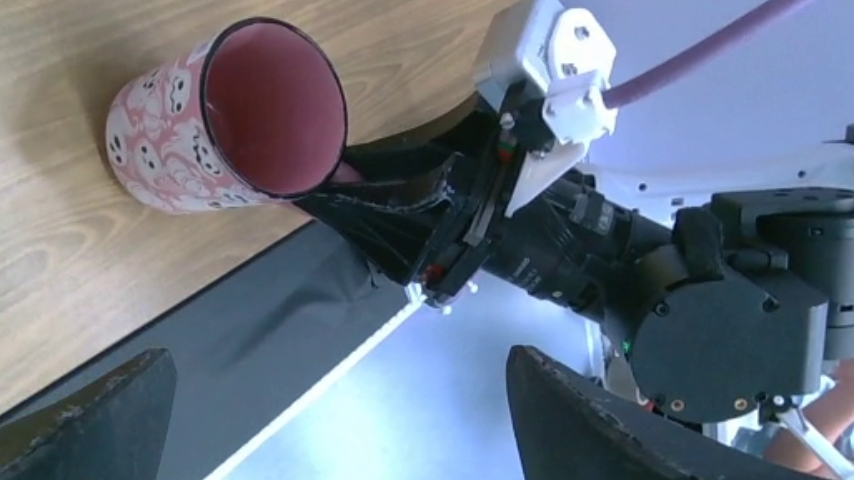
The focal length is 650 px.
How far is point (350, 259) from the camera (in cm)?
52.4
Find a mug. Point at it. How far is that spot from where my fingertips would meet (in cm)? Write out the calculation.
Where the fingertips would meet: at (334, 353), depth: about 14.9 cm
Mug: at (237, 125), depth: about 35.5 cm
Forward = object depth - fingertip depth = 35.5 - 14.9 = 20.6 cm
Right of the fingertips: about -5.6 cm
Down from the fingertips: about -10.0 cm
Straight-line distance = sqrt(forward^2 + right^2 + down^2) = sqrt(20.6^2 + (-5.6)^2 + (-10.0)^2) = 23.6 cm
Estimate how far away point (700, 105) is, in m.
0.696
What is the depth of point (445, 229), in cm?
28.9
